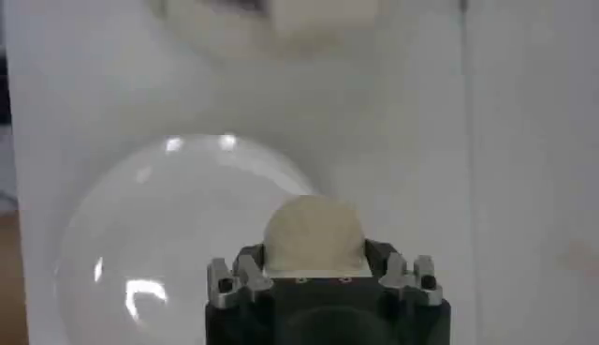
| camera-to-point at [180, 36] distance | 0.37 meters |
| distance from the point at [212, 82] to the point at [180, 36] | 0.07 meters |
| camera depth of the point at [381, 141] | 0.43 meters |
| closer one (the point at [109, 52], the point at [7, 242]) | the point at [109, 52] |
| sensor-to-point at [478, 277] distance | 0.47 meters |
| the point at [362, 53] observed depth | 0.43 meters |
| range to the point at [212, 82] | 0.38 meters |
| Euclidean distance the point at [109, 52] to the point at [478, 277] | 0.59 meters |
